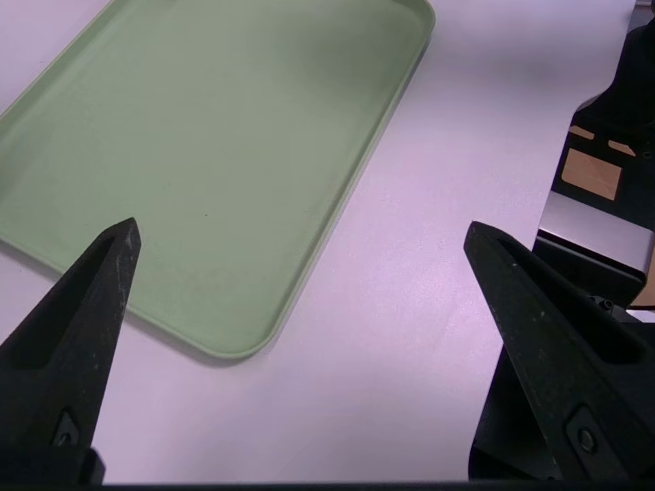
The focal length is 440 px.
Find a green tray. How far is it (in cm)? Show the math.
Location: (196, 123)
Opposite edges: (67, 48), (348, 193)
Span in pixels = √((348 − 67)² + (193 − 48)²) = 316 px
Real span ≈ 27.3 cm
Depth = focal length × real span / span in pixels = 440 × 27.3 / 316 = 38.0 cm
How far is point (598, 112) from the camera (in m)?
0.49
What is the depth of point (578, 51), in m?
0.41
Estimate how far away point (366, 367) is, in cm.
29.6
